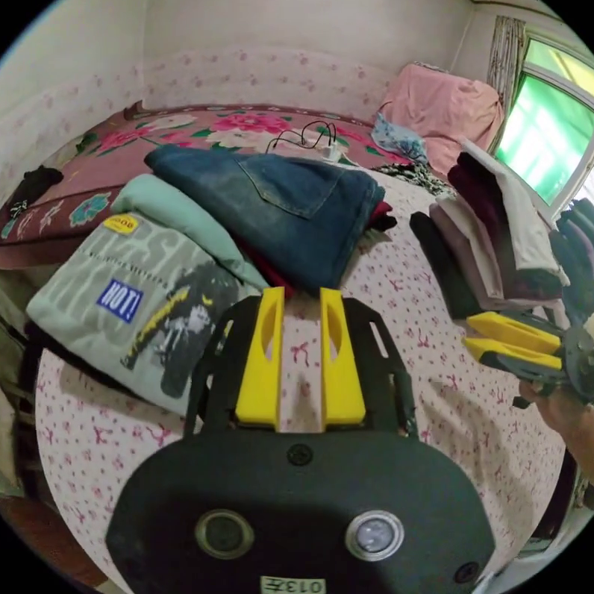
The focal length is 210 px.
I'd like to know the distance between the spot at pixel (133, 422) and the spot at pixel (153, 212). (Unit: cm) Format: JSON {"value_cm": 23.8}
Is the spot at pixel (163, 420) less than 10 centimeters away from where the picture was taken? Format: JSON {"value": false}
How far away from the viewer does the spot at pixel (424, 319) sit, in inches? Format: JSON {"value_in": 11.9}
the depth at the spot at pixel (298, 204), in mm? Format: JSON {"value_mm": 266}
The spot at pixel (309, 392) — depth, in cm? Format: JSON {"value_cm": 22.7}
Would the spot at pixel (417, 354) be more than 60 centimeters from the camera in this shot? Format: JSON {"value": false}
